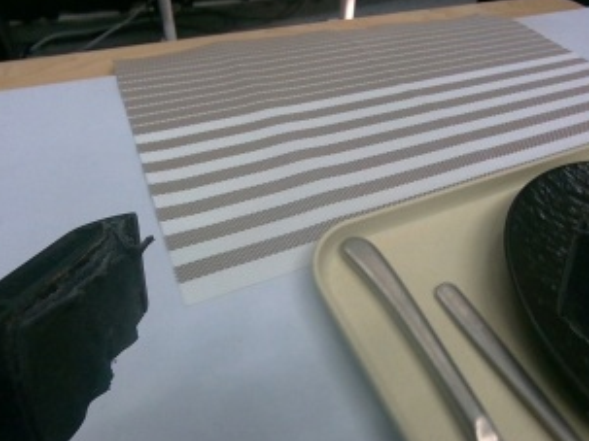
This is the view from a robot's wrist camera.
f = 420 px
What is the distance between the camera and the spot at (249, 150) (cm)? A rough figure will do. 29 cm.
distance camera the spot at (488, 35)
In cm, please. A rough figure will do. 45 cm.
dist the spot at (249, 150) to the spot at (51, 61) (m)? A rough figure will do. 0.26 m.
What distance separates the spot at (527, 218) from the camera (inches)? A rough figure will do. 9 in.
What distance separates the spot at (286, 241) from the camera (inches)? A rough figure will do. 9 in.
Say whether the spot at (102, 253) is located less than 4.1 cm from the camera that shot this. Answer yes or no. No.
